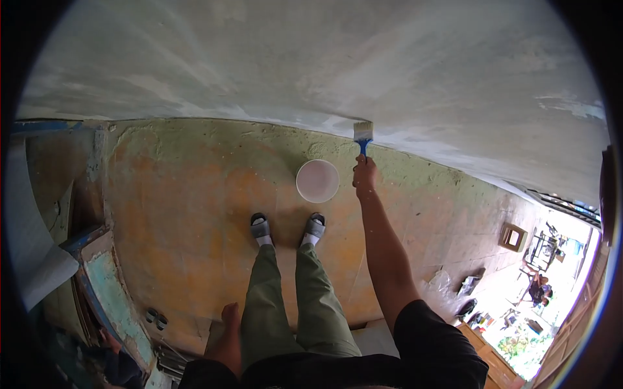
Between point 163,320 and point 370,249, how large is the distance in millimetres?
1778

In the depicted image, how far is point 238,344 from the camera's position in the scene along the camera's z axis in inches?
16.38

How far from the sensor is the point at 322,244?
125.1 cm

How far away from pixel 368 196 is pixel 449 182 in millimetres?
1249

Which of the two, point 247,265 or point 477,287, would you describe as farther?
point 477,287

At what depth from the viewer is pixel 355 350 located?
1.663ft

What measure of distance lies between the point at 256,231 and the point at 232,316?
576mm

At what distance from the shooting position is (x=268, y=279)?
0.797 metres

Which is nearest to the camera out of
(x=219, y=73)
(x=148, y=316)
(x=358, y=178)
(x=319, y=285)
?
(x=219, y=73)

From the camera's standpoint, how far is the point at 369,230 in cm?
44.0

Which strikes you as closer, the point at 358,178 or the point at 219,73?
the point at 219,73

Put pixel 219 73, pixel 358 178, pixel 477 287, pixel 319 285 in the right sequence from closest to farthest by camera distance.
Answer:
pixel 219 73
pixel 358 178
pixel 319 285
pixel 477 287

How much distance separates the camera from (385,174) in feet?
3.900

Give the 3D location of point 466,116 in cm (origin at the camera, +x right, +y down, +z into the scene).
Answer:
(29.6, -15.2, 27.1)

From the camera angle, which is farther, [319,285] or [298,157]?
[298,157]

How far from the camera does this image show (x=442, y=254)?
144.4 centimetres

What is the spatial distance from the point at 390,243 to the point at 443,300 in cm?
229.1

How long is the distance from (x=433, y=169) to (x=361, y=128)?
0.976 metres

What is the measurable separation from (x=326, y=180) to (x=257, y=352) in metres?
0.853

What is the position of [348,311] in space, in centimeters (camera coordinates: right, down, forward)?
(28.2, 88.8, 132.1)

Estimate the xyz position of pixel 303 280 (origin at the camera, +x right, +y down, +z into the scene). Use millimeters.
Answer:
(-35, 382, 846)

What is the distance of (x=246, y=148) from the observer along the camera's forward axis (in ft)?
3.301

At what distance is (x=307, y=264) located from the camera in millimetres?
947
